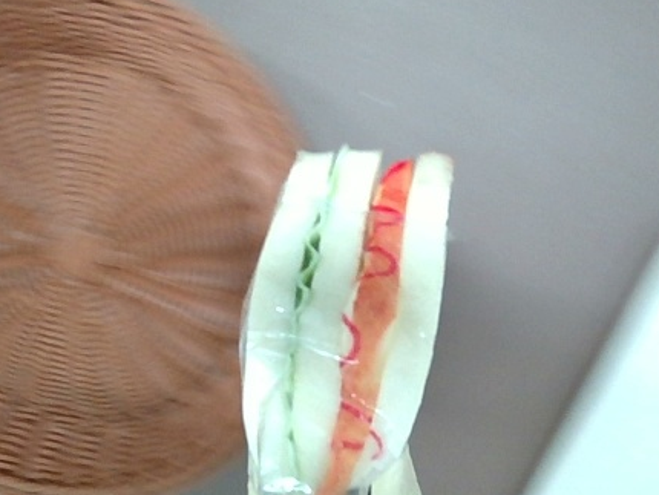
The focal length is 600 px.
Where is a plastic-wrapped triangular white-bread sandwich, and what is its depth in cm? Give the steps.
Pixel: (344, 299)
Edge pixels: (244, 380), (419, 403)
Size in the image = √((419 − 244)² + (403 − 380)²) = 177 px
Physical size ≈ 4.3 cm
Distance = focal length × physical size / size in the image = 600 × 4.3 / 177 = 14.6 cm
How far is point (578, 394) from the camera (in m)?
0.375
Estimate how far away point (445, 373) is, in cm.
37.6
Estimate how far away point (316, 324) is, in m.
0.146
